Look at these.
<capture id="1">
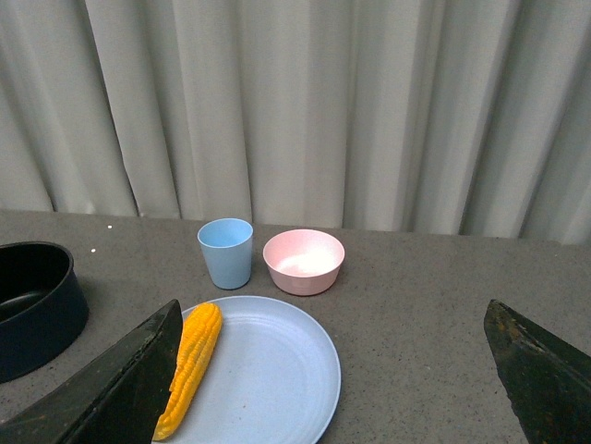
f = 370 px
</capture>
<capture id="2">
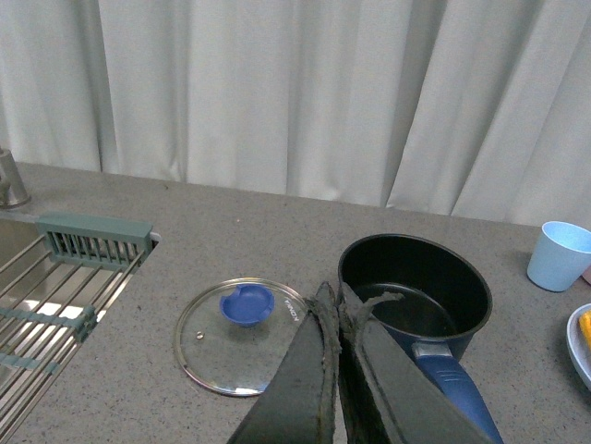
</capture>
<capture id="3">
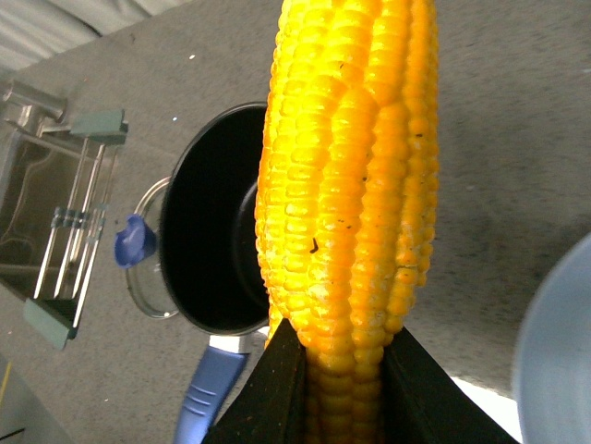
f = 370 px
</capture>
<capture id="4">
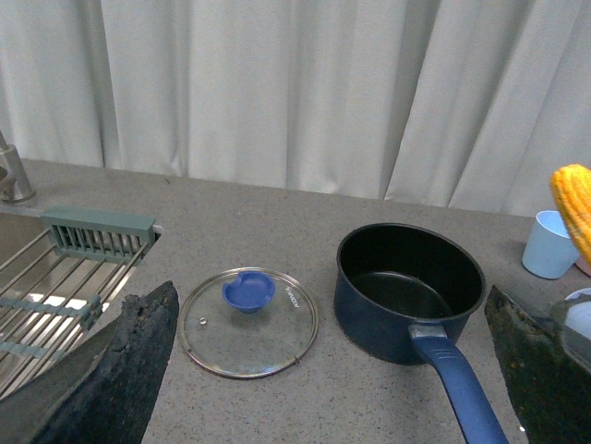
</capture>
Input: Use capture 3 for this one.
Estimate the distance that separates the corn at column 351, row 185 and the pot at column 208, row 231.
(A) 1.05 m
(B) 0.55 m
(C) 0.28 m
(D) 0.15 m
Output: (C) 0.28 m
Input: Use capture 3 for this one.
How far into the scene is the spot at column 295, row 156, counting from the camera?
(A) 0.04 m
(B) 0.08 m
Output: (B) 0.08 m
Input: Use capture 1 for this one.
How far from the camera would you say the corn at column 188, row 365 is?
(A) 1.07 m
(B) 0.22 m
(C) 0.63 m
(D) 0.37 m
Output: (D) 0.37 m
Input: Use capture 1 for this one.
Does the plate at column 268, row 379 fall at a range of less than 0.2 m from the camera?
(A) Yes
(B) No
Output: (B) No
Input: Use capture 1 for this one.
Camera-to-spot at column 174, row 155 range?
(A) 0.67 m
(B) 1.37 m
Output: (A) 0.67 m
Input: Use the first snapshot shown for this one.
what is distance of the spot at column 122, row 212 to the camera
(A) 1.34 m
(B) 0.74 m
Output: (B) 0.74 m
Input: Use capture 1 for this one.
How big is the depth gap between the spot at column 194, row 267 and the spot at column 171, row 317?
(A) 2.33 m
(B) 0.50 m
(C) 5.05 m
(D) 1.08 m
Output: (B) 0.50 m
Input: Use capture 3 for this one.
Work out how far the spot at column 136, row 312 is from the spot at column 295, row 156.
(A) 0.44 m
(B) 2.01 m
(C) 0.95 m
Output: (A) 0.44 m
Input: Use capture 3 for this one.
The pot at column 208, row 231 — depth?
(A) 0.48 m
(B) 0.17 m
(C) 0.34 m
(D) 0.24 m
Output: (C) 0.34 m
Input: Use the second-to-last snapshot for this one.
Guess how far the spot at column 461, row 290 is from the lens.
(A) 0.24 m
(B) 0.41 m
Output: (A) 0.24 m
